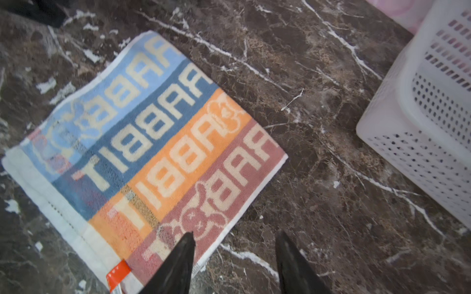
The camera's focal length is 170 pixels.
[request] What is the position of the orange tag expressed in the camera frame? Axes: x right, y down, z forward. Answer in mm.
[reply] (-123, 126, 180)
